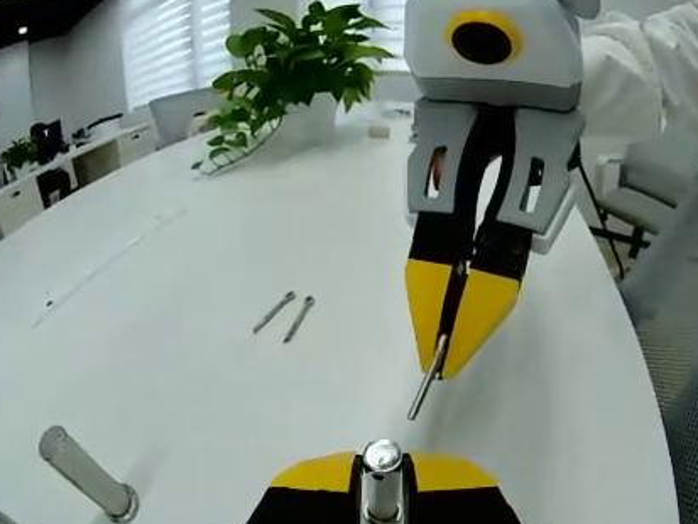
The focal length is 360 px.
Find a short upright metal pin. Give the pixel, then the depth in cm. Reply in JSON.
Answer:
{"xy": [381, 480], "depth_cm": 10.8}

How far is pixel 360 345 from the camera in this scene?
0.243 metres

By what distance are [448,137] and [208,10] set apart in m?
3.372

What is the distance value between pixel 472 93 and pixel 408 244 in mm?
233

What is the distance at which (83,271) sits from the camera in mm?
371

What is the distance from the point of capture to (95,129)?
2672mm

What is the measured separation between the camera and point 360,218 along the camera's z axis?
0.432 m

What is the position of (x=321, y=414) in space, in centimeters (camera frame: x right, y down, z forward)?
(-1.7, 8.8, 19.4)

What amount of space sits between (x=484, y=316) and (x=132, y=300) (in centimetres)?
32.1

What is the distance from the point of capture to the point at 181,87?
9.348 ft

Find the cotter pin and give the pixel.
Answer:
(426, 379)

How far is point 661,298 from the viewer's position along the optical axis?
228mm

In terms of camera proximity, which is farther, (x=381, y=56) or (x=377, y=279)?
(x=381, y=56)

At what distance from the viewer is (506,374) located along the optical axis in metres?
0.210

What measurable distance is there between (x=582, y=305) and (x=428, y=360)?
0.706 ft

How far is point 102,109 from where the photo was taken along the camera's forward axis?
3.345 meters

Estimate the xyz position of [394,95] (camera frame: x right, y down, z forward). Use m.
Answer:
(0.285, -1.120, 2.203)

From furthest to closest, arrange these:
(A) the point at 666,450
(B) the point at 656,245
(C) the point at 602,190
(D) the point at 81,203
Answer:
(C) the point at 602,190, (D) the point at 81,203, (B) the point at 656,245, (A) the point at 666,450

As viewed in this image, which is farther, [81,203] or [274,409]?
[81,203]
